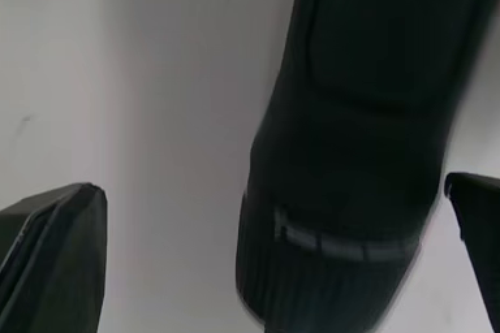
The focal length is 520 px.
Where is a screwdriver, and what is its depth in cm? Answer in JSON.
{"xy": [356, 104], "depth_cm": 8.9}
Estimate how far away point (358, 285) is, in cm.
9.5
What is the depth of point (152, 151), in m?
0.153
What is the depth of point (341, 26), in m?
0.084
